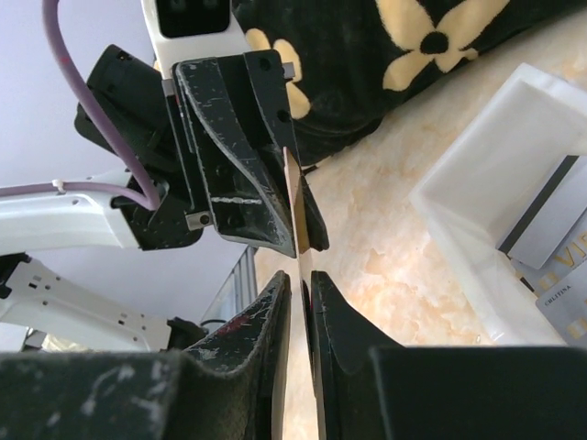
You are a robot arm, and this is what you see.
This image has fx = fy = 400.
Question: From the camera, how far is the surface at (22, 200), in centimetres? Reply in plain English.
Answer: From the lens, the surface at (22, 200) is about 35.9 cm away.

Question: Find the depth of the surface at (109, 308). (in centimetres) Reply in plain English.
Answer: Judging by eye, the surface at (109, 308) is 50.2 cm from the camera.

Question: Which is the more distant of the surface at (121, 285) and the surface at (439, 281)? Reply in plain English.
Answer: Comparing how far the surface at (121, 285) and the surface at (439, 281) are from the camera, the farther is the surface at (121, 285).

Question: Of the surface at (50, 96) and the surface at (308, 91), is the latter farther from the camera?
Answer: No

